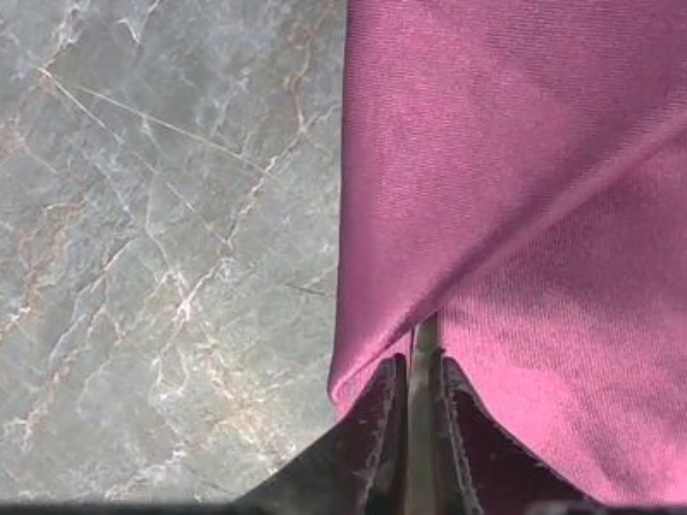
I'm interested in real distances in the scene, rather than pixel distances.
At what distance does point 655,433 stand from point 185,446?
13.4cm

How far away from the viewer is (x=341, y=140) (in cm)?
16.9

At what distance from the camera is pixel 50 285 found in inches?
8.52

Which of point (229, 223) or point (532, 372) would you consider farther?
point (229, 223)

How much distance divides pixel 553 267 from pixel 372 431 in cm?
6.4

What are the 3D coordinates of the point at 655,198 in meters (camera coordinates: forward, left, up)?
(0.137, -0.060, 0.011)

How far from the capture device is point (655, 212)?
0.452 ft

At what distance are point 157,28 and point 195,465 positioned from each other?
123 millimetres

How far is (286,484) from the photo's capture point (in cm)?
8.6

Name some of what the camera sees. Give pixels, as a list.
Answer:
- thin silvery knife (422, 398)

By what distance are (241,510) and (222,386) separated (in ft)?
0.559

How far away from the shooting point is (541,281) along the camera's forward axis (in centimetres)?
15.0

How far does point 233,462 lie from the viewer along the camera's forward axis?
0.710ft

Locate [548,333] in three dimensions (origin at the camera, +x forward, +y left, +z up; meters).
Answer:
(0.152, -0.043, -0.016)

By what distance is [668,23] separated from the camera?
12.6 cm

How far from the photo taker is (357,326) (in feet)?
0.559

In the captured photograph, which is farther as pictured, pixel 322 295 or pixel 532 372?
pixel 322 295

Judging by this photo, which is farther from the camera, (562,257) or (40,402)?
(40,402)
